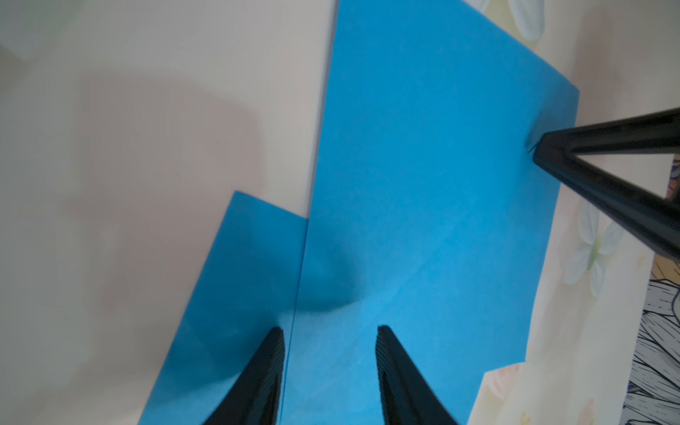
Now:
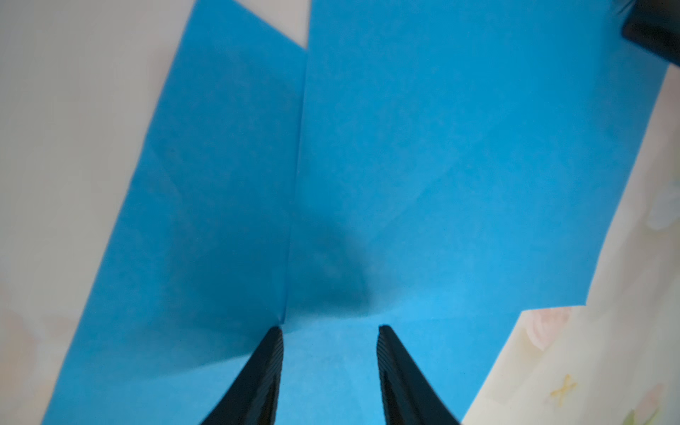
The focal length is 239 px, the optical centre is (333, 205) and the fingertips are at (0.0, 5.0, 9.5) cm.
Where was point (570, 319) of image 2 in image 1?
[521, 368]
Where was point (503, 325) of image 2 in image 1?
[470, 388]
